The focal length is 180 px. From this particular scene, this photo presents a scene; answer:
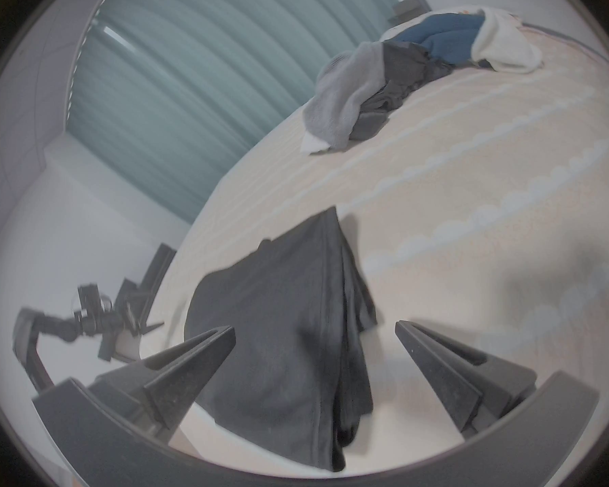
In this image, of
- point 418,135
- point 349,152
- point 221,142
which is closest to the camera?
point 418,135

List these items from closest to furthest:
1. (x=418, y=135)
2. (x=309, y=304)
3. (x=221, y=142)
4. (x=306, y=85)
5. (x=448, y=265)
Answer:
1. (x=448, y=265)
2. (x=309, y=304)
3. (x=418, y=135)
4. (x=306, y=85)
5. (x=221, y=142)

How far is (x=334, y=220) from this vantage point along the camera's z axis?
15.0cm

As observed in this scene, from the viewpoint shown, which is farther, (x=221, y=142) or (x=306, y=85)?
(x=221, y=142)

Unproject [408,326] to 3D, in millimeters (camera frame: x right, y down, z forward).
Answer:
(54, 43, 79)

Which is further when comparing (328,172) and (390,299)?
(328,172)

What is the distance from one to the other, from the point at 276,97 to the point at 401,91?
1319 mm

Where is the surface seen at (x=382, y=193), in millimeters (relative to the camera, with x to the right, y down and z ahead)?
(75, -48, 158)

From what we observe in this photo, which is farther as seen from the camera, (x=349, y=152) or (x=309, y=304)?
(x=349, y=152)

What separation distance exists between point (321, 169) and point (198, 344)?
0.874 feet

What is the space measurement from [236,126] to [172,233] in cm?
173.3

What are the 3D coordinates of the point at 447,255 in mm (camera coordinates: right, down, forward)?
(93, 8, 95)

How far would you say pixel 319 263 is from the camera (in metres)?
0.142

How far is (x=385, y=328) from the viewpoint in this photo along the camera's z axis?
0.101m

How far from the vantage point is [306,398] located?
0.292 ft

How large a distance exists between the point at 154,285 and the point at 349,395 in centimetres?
258.4

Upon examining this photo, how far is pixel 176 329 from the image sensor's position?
351 mm

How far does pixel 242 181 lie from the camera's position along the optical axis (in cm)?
64.3

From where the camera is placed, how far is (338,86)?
0.619 feet

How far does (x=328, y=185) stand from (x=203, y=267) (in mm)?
376

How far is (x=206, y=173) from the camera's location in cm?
169.5

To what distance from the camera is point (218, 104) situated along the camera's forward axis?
113.0 centimetres

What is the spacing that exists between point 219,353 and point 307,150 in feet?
1.041
